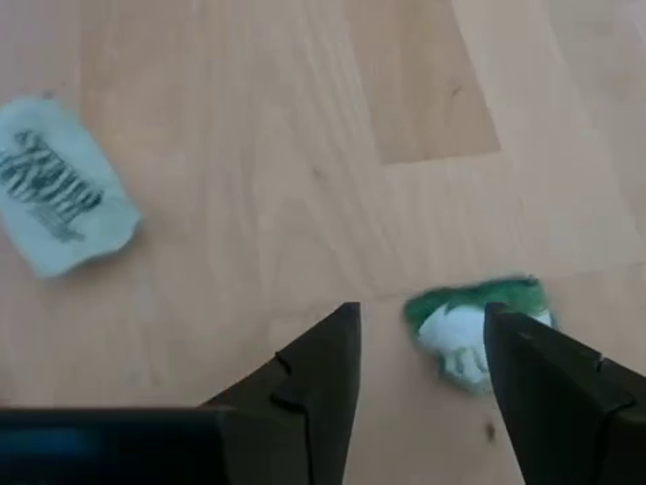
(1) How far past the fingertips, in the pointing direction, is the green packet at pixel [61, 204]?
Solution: Looks like 2.5 cm.
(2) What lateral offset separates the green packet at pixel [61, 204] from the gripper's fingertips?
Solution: Probably 10.3 cm to the left.
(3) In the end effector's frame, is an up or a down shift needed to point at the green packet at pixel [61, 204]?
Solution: You'd move up.
